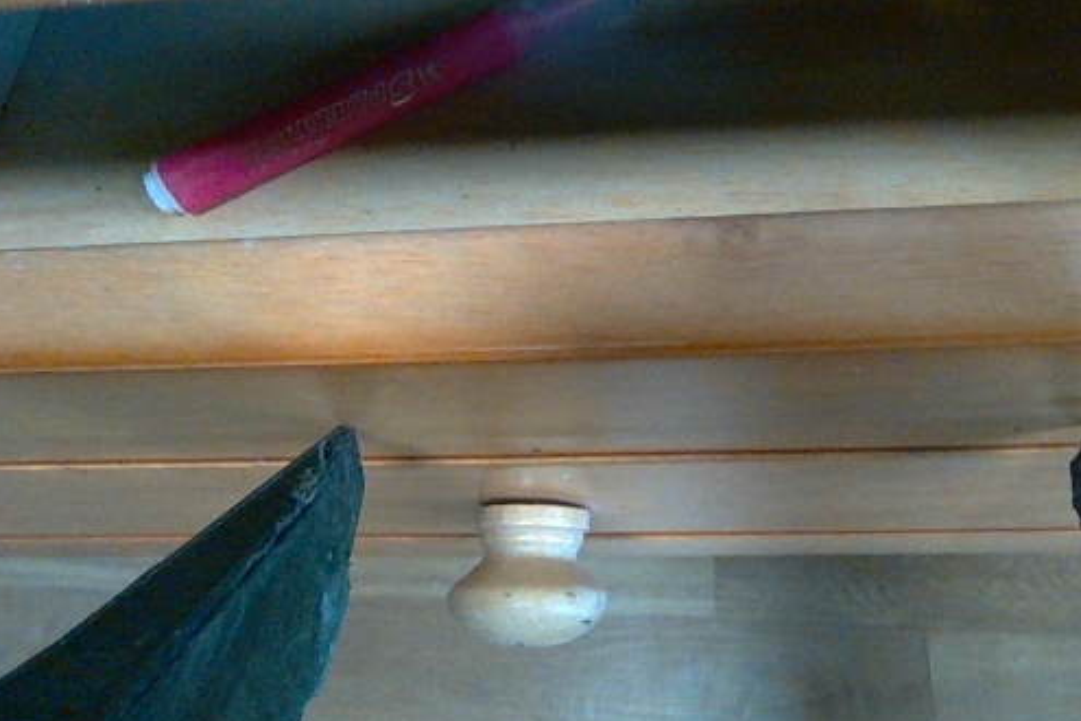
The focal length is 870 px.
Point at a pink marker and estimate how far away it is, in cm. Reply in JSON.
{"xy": [378, 90], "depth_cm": 21.0}
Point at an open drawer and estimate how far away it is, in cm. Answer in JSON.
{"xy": [630, 276], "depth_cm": 8.2}
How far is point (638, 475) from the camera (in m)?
0.121
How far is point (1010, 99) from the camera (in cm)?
19.9
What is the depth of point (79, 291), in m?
0.089
